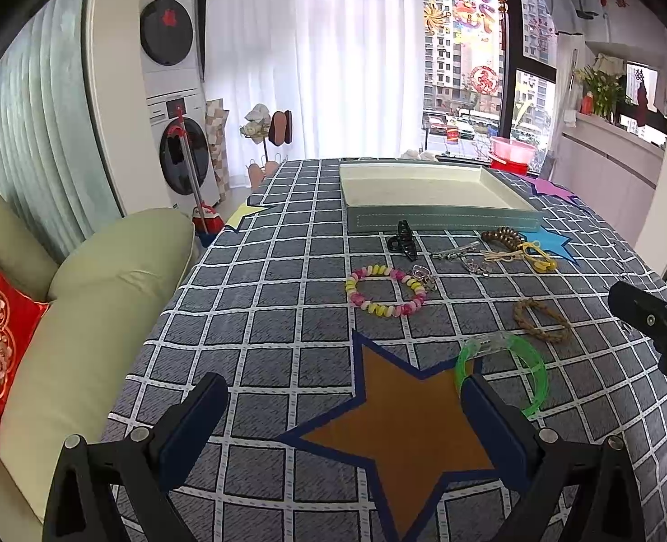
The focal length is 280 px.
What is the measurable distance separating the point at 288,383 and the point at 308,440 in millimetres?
45

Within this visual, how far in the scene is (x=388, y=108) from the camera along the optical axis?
167.7cm

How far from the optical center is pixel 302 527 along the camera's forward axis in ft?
0.330

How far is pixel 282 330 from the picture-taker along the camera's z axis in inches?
8.60

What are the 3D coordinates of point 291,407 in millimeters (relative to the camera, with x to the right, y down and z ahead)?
(-28, 88, 164)

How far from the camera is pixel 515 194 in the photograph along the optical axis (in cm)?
38.3

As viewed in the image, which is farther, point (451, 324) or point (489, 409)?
point (451, 324)

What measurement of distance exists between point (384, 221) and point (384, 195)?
109 millimetres

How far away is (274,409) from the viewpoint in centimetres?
16.3

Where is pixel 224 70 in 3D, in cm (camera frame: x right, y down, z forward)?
(-83.4, -154.7, 160.0)

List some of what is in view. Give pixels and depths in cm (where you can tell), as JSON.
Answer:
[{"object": "teal tray", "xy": [444, 220], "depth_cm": 32.5}, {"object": "green bangle", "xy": [515, 370]}, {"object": "pink-yellow bead bracelet", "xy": [384, 291]}, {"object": "red cushion", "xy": [1, 338]}, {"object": "braided brown ring", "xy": [539, 320]}, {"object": "green sofa", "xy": [91, 302]}]

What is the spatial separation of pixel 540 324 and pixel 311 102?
6.488 ft

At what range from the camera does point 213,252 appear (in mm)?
327

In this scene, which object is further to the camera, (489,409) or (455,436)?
(455,436)

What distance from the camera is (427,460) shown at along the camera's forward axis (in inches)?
5.02

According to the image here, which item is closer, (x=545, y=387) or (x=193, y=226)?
(x=545, y=387)

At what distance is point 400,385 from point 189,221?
623 millimetres

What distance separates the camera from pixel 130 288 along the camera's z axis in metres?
0.420
